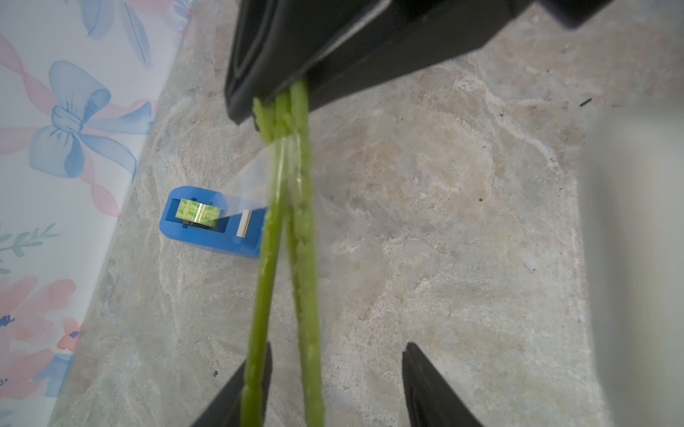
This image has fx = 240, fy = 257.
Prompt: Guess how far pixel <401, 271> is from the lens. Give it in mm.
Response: ~208 mm

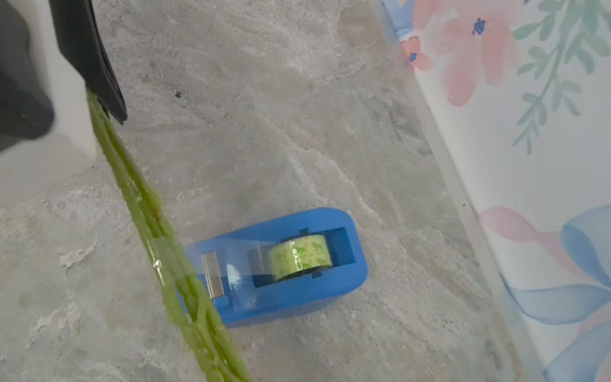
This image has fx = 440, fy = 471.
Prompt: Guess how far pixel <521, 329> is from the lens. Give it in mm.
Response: ~418 mm

